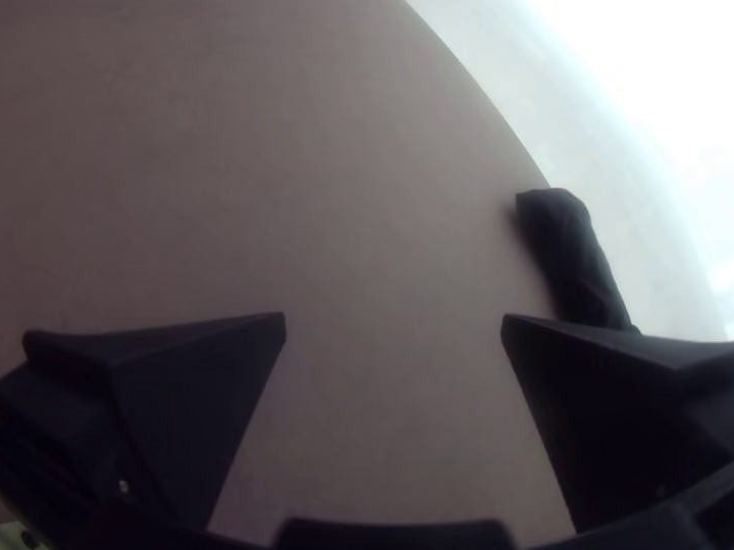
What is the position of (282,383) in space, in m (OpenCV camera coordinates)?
(-0.032, 0.041, 0.124)

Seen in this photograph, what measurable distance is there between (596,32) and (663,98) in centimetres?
17.3

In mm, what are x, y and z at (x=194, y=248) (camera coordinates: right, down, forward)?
(-67, -9, 123)

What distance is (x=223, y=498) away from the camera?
9.5cm

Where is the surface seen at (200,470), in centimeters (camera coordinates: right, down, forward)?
(-3.7, 4.4, 6.3)

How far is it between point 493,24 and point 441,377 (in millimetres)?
706

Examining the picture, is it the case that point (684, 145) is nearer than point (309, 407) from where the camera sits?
No

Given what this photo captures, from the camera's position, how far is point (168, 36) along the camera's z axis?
0.143 meters

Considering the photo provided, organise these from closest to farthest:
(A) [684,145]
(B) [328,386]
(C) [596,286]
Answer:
(B) [328,386] → (C) [596,286] → (A) [684,145]

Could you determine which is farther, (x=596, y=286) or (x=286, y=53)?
(x=596, y=286)

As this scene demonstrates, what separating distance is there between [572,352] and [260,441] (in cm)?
10.3

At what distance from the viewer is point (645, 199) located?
475 millimetres

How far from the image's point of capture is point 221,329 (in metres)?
0.075

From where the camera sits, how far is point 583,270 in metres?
0.302

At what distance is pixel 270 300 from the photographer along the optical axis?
0.134 m

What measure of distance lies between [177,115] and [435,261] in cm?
15.5

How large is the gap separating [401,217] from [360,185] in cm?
2.8

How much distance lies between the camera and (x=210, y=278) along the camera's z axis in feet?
0.404

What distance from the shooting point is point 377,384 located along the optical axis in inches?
5.68

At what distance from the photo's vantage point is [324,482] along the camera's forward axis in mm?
116

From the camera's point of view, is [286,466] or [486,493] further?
[486,493]

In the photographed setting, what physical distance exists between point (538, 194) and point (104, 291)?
13.54 inches

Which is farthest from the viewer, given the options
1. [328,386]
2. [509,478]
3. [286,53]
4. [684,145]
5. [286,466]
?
[684,145]
